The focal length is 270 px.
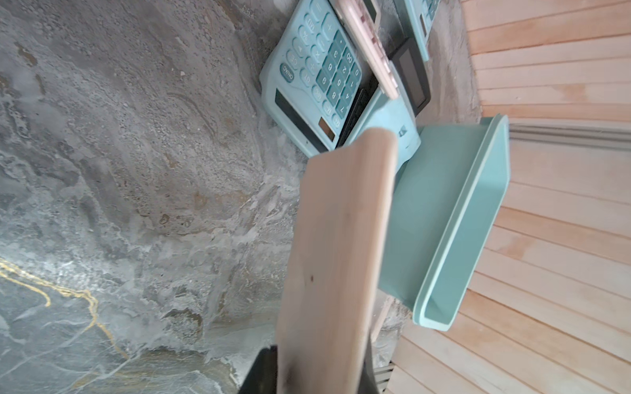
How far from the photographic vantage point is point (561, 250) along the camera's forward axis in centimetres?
67.1

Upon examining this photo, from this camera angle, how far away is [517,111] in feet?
2.43

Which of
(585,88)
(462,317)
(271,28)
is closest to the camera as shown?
(271,28)

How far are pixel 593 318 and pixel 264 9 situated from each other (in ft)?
2.81

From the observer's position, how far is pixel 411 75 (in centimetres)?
38.8

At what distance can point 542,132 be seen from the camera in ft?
2.44

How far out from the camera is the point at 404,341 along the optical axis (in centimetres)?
78.9

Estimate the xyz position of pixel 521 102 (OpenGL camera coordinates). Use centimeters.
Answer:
(52.7, 22.4, -70.9)

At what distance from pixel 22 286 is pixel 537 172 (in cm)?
99.0

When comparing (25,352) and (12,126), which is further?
(25,352)

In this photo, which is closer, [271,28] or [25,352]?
[25,352]

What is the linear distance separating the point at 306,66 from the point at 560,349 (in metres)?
0.80

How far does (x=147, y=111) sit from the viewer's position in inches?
7.82

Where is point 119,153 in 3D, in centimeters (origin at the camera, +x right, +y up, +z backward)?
(-14.5, 3.0, -19.2)

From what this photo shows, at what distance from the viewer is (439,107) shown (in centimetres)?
55.3

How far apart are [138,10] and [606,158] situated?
96.1 centimetres

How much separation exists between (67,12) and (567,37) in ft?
2.44

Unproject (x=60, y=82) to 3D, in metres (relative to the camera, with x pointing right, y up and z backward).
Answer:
(-0.160, 0.067, -0.162)

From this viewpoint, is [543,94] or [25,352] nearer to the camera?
[25,352]

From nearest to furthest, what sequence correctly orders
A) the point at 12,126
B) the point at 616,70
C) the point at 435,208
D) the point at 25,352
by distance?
the point at 12,126 < the point at 25,352 < the point at 435,208 < the point at 616,70

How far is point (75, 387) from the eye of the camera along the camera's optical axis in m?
0.20

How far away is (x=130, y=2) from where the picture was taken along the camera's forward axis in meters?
0.18

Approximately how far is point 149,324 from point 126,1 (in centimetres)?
24.1
